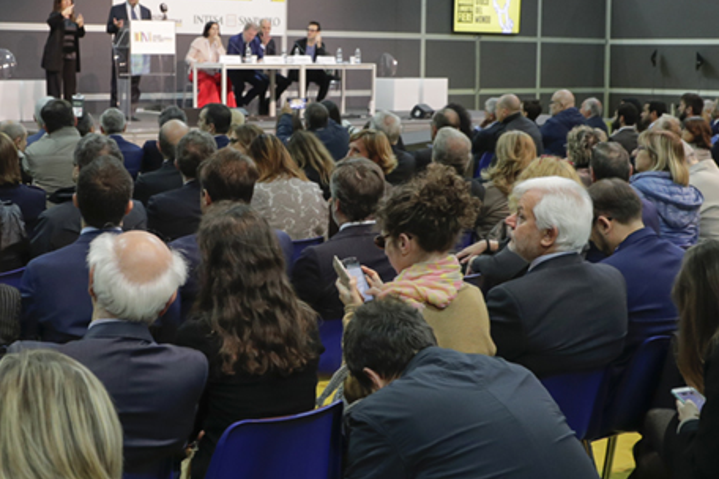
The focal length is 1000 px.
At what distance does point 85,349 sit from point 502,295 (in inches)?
48.7

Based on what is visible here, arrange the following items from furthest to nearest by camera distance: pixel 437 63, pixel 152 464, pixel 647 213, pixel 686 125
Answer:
pixel 437 63
pixel 686 125
pixel 647 213
pixel 152 464

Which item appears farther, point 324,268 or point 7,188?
point 7,188

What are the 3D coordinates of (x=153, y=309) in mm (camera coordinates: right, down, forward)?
(-480, 160, 2327)

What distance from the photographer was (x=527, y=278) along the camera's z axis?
9.81ft

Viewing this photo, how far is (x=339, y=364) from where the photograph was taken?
378 centimetres

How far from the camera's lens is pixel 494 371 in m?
1.92

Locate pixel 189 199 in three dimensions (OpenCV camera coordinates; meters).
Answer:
(-0.74, -0.18, 4.29)

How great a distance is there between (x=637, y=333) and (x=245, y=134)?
2358mm

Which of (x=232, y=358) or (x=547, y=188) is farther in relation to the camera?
(x=547, y=188)

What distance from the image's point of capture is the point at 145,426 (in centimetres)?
231

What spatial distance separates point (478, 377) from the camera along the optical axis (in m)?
1.89

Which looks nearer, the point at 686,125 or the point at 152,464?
the point at 152,464

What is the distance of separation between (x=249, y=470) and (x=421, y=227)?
81 cm

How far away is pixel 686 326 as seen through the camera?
7.93ft

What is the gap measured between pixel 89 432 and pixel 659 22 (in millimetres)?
17630

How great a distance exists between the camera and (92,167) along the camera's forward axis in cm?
313

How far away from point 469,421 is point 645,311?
1.66 meters

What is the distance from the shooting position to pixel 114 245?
2.33m

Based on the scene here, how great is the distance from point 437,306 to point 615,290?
60 cm

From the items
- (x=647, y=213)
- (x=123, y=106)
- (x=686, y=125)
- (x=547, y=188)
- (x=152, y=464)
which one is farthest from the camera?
(x=123, y=106)

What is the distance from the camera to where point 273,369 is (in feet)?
8.42

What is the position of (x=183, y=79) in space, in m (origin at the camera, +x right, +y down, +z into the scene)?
(-2.35, -2.13, 13.03)
